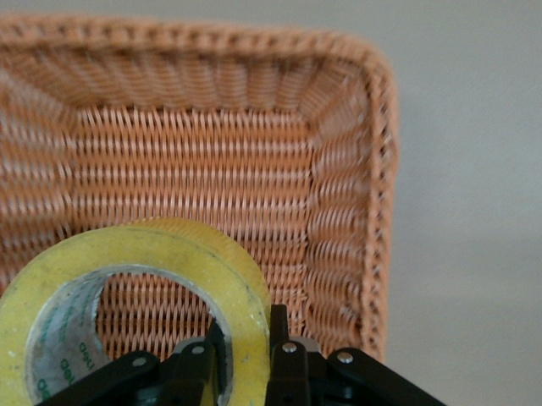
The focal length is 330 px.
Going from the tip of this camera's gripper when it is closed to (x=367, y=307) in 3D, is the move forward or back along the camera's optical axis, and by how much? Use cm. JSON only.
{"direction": "forward", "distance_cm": 1.9}

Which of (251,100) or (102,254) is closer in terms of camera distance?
(102,254)

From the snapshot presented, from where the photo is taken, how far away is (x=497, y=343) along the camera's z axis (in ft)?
0.831

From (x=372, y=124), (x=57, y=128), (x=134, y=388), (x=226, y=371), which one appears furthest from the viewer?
(x=57, y=128)

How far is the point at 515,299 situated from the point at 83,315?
298 millimetres

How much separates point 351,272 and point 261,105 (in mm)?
126

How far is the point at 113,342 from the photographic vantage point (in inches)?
8.97

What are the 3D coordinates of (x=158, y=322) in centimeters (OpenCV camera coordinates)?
(-8.1, 8.4, 23.2)

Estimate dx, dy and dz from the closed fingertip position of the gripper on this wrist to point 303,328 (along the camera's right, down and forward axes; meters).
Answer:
(0.032, 0.029, 0.069)

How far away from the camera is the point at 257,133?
233mm

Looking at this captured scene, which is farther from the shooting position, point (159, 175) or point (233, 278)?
point (159, 175)

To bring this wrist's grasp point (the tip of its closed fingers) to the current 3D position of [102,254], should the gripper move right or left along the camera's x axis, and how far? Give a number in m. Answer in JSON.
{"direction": "left", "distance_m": 0.051}

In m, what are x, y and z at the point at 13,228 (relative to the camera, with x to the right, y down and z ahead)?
(-0.160, 0.015, 0.200)

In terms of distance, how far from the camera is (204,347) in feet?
0.387

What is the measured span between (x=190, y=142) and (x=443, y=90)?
7.62 inches

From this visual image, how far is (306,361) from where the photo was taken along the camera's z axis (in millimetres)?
110

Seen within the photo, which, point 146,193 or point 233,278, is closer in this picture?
point 233,278

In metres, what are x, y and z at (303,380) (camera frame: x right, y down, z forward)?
(0.009, 0.050, 0.093)

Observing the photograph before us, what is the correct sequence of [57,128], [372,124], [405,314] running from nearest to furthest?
[372,124], [57,128], [405,314]

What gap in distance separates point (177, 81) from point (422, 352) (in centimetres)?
26.2

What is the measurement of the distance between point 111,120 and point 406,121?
8.40 inches

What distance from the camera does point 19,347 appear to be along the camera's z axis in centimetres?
11.8

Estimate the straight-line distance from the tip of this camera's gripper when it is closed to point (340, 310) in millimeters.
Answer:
65

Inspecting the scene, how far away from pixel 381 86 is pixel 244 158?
3.99 inches

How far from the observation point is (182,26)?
0.171m

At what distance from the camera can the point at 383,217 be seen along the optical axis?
18.0 centimetres

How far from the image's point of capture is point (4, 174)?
0.195 meters
